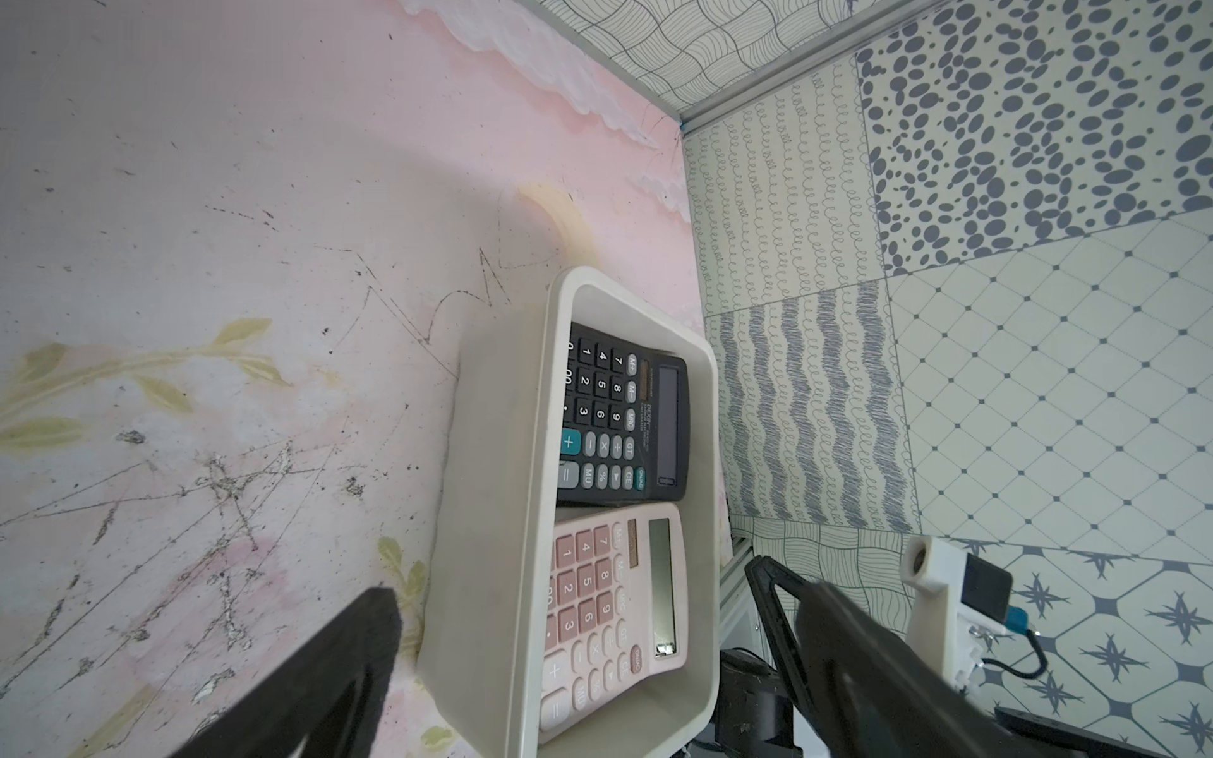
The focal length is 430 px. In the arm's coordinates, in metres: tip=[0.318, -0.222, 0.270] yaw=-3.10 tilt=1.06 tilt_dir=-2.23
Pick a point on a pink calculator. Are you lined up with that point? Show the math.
Pink calculator: at (611, 611)
Spot straight below the gripper: (281, 538)
Gap right in the image: about 0.189 m
Gap up in the image: about -0.055 m
Image right, in the arm's axes = (cos(yaw), sin(yaw)) = (cos(-3.10), sin(-3.10)) = (-0.999, -0.042)
Image up, in the arm's axes = (-sin(yaw), cos(yaw)) = (0.042, -0.999)
Move = gap right * image right + gap up * image up = 0.189 * (-0.999, -0.042) + (-0.055) * (0.042, -0.999) = (-0.191, 0.047) m
Goal = tip + move = (0.318, -0.222) + (-0.191, 0.047) = (0.127, -0.175) m
Length of the move = sqrt((-0.191)^2 + 0.047^2) = 0.197 m
Lined up (within 0.02 m)? 0.197 >= 0.02, so no
